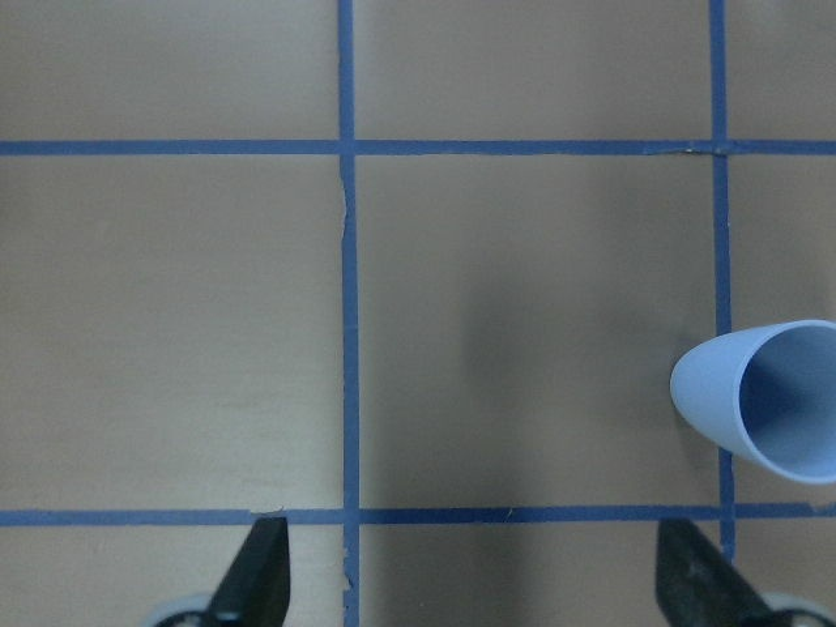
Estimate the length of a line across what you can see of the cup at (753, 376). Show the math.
Real size ≈ 6.6 cm
Opposite edges: (753, 328), (753, 460)
Size in pixels = 460 − 328 = 132 px
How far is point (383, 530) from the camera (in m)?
0.381
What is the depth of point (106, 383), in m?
0.381
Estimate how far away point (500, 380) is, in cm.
38.5
